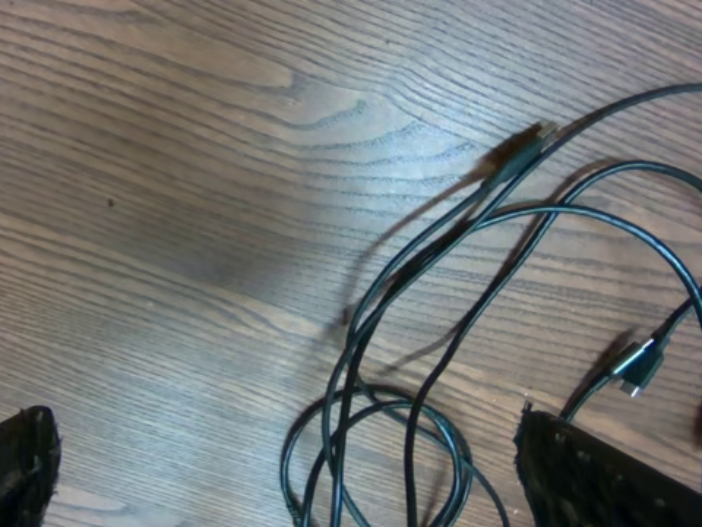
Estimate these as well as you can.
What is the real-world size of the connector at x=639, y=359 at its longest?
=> 3.5 cm
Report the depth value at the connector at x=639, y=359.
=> 28.4 cm
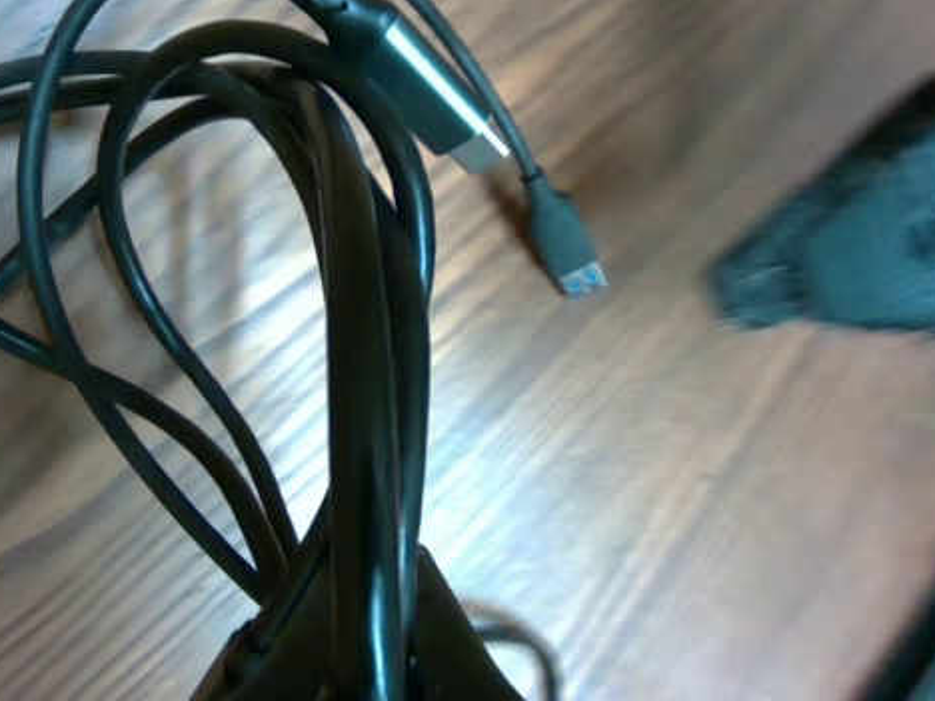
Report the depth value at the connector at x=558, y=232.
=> 19.4 cm
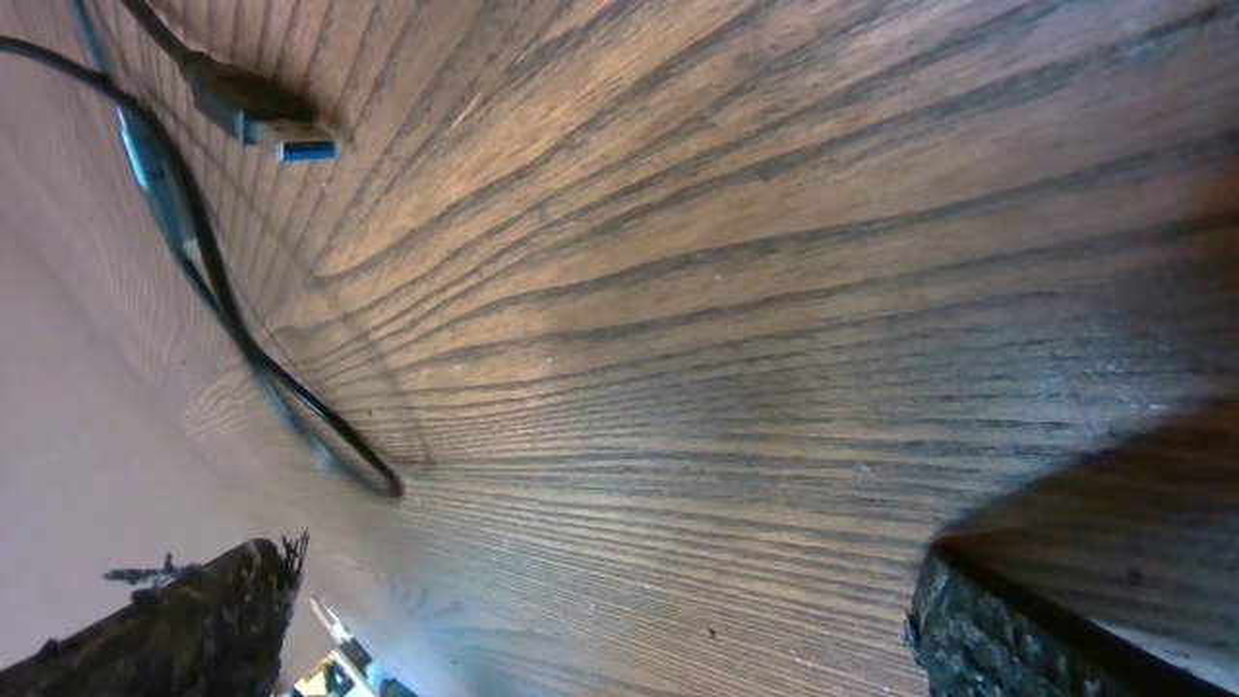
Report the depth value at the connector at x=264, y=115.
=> 14.1 cm
